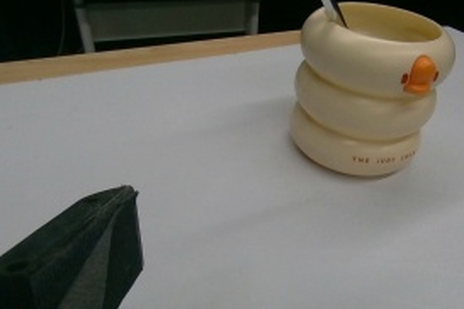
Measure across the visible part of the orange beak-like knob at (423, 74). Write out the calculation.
True size ≈ 2.0 cm
Edge pixels: (414, 92), (431, 59)
Size in the image = √((431 − 414)² + (92 − 59)²) = 37 px
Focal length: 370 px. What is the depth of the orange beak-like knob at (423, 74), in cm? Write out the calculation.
Depth = focal length × true size / size in the image = 370 × 2.0 / 37 = 20.0 cm
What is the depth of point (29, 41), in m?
1.362
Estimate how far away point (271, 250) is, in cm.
21.4
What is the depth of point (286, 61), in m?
0.425
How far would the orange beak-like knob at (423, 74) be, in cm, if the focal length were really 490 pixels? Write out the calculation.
Depth = focal length × true size / size in the image = 490 × 2.0 / 37 = 26.5 cm
